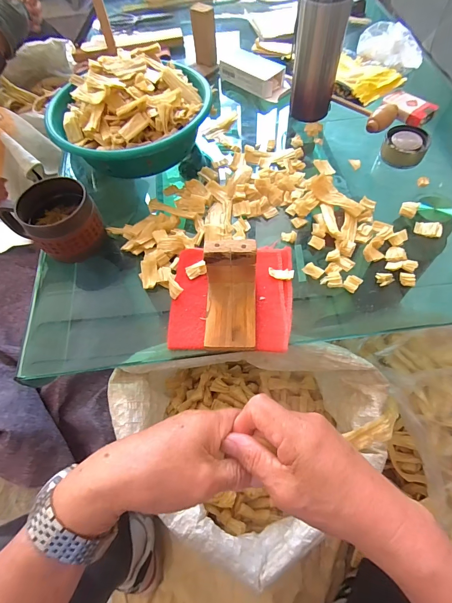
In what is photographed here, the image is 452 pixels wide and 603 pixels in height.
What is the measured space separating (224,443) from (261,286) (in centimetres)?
21.5

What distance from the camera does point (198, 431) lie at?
0.817ft

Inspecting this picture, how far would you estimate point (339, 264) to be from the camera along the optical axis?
0.432 m

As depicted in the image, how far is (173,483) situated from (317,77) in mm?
633

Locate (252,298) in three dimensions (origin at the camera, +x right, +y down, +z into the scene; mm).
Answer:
(33, -4, 396)

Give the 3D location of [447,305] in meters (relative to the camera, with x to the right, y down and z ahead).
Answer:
(0.472, 0.008, 0.682)

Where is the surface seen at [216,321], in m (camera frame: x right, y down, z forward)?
(-0.011, 0.025, 0.386)

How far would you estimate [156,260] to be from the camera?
17.69 inches

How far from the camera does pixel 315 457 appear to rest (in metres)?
0.227

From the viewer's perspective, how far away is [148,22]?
33.97 inches

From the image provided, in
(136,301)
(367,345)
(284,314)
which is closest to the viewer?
(284,314)

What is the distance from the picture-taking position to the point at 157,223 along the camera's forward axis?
1.578ft

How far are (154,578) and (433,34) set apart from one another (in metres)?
1.677

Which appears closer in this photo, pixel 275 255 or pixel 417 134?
pixel 275 255

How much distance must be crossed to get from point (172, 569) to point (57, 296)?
544 mm

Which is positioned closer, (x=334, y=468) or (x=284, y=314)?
(x=334, y=468)

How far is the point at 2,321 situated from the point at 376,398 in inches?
27.43

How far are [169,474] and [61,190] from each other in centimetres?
43.8

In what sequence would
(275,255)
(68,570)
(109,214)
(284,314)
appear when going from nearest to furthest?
(68,570), (284,314), (275,255), (109,214)

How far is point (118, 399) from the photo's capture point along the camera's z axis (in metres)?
0.394

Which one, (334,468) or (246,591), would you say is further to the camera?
(246,591)

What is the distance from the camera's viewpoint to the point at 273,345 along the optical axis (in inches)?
15.01

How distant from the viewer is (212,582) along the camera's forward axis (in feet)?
1.848
